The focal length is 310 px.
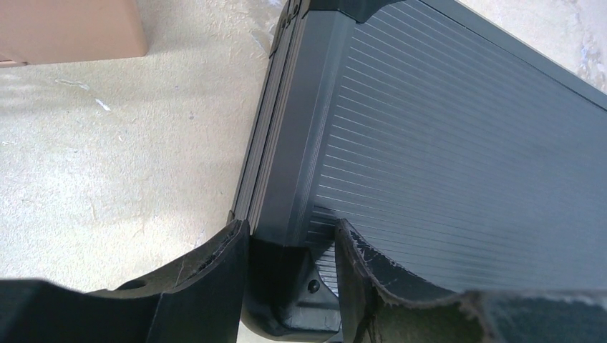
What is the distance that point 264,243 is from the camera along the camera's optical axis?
140 millimetres

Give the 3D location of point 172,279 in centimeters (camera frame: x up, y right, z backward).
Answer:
(-2.6, -3.4, -7.7)

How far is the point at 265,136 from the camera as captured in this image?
0.174 metres

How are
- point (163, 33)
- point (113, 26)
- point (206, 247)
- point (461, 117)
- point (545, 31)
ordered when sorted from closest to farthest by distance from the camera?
1. point (206, 247)
2. point (113, 26)
3. point (461, 117)
4. point (163, 33)
5. point (545, 31)

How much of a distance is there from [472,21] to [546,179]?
0.119 metres

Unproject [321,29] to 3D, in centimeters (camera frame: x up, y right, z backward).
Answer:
(6.9, 0.6, -14.5)

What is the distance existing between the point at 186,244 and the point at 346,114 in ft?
0.482

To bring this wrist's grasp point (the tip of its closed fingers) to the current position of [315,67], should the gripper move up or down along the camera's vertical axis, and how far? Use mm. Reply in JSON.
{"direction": "up", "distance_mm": 75}

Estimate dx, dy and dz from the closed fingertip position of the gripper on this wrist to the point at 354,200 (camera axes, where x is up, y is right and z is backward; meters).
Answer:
(0.012, 0.031, -0.005)

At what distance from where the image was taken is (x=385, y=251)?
16.2 cm

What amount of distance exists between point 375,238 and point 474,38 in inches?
5.16

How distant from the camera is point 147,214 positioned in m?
0.206

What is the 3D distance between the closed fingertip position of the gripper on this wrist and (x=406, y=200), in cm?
6.4

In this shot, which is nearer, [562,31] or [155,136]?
[155,136]

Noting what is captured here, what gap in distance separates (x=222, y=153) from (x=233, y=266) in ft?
0.428

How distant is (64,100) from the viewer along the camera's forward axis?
0.186 metres

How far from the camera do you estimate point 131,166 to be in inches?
7.91

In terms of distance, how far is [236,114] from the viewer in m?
0.226

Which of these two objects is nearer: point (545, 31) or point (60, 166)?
point (60, 166)

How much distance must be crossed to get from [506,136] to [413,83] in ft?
0.257

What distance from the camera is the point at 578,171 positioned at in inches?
8.66

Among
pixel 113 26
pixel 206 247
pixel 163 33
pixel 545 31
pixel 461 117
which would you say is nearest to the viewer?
pixel 206 247

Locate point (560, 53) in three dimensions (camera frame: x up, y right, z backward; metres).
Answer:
(0.146, 0.304, -0.367)

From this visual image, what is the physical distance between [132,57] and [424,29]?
0.180 meters

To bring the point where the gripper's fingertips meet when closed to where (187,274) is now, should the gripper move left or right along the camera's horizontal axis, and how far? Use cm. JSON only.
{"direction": "left", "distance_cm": 2.4}

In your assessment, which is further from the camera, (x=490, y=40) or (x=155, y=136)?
(x=155, y=136)

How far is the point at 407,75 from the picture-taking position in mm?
162
